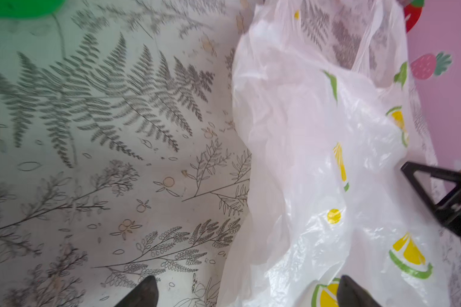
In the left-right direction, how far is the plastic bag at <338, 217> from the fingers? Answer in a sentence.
The TCP must translate sideways to align with the plastic bag, by 74 millimeters to the right.

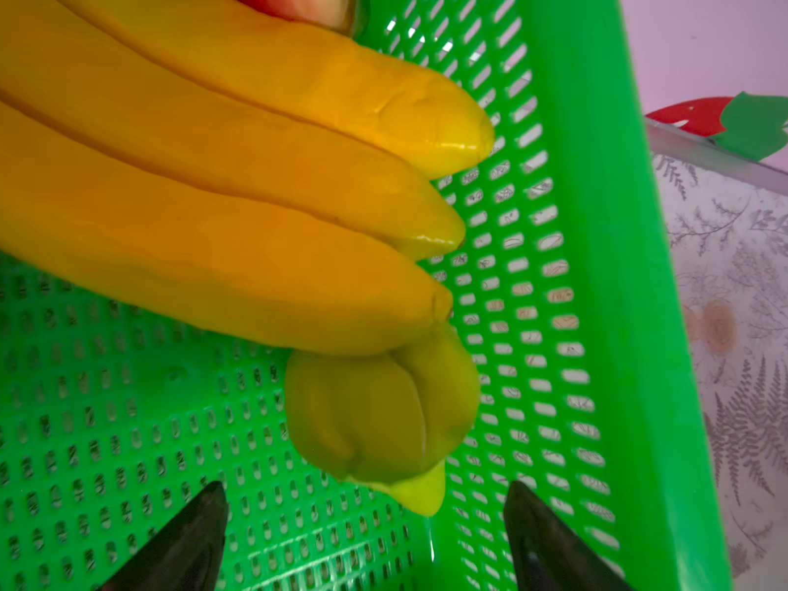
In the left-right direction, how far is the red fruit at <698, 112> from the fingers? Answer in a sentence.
The TCP must translate sideways to align with the red fruit at <698, 112>, by 255 millimeters to the right.

